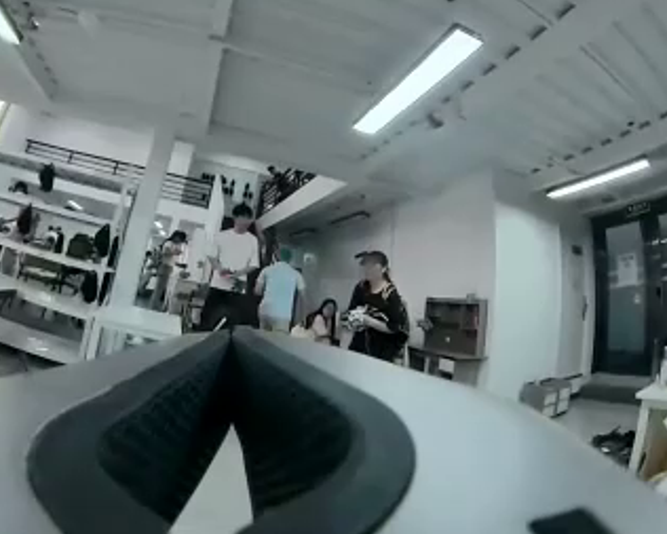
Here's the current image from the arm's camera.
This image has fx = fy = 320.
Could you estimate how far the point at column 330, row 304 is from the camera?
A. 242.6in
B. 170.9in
B
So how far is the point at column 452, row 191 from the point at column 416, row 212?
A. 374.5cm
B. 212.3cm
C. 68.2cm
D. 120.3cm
C
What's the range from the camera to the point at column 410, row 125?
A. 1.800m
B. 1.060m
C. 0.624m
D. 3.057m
D
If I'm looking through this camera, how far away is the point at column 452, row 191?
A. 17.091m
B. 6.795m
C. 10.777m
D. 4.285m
D
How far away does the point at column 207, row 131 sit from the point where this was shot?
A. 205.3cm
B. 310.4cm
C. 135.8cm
B
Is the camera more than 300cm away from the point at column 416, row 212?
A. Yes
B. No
A
